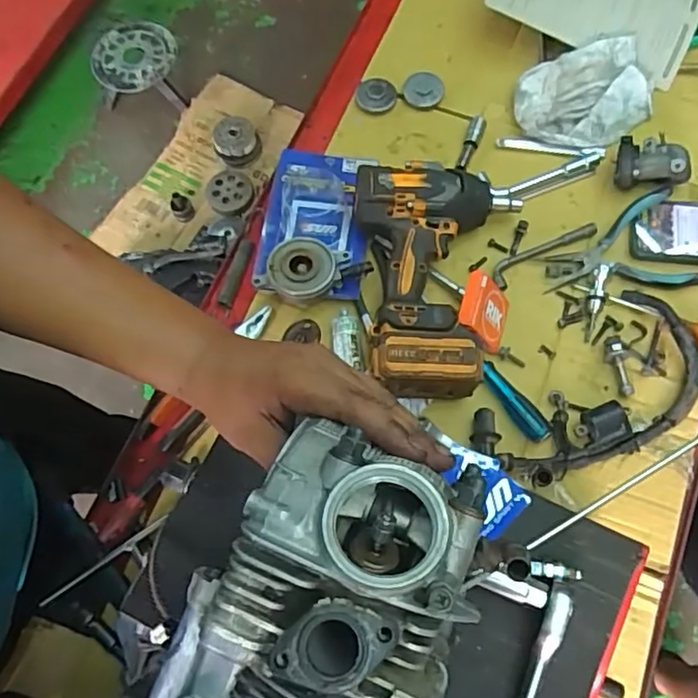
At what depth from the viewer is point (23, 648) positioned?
61.1 centimetres

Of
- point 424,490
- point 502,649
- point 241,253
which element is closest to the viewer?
point 424,490

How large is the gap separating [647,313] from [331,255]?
0.37 meters

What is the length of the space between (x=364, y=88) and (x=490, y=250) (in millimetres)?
289

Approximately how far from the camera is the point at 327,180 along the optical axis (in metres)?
0.78

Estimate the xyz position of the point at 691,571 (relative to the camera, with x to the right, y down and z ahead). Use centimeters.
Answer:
(41.3, 26.8, 69.6)

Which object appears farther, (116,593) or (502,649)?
(116,593)

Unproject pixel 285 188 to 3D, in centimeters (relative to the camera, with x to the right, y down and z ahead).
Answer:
(-7.7, -20.0, 76.9)

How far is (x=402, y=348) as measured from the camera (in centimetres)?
60.8

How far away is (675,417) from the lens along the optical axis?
0.64 metres

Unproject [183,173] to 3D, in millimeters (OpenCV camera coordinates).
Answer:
(-442, -470, 1680)

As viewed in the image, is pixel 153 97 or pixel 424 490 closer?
pixel 424 490

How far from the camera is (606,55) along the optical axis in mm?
787

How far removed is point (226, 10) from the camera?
1963 mm

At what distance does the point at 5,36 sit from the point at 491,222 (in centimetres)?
173.9

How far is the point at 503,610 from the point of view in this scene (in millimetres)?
440

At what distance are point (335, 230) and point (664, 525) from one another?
1.626 feet

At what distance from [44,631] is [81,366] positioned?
832 mm

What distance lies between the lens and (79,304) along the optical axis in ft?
1.26

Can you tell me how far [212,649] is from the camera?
0.905 feet

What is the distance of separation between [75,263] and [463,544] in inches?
11.36

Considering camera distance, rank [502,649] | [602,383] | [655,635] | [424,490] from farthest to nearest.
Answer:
[602,383], [655,635], [502,649], [424,490]

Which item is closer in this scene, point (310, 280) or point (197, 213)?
point (310, 280)
